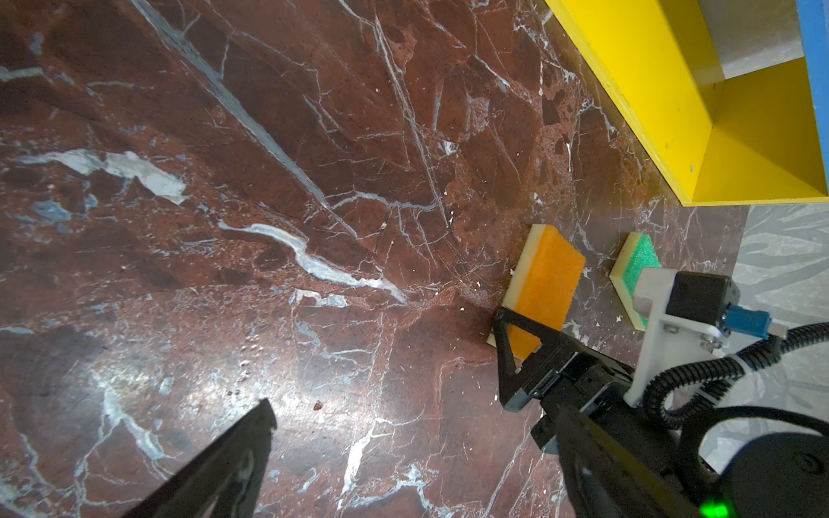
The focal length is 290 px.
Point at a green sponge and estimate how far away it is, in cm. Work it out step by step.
Location: (637, 256)
Endpoints: (625, 311), (644, 234)
Size in the image = √((644 − 625)² + (311 − 234)²) = 79 px
Physical size ≈ 9.6 cm
Distance from the camera = focal length × physical size ÷ size in the image = 290 × 9.6 ÷ 79 = 35.2 cm
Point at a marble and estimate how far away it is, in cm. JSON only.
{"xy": [280, 177], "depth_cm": 17.0}
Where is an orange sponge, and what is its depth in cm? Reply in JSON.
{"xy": [551, 263], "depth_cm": 26.7}
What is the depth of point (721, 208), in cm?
54.2
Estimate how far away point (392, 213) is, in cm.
20.7
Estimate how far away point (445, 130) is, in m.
0.222
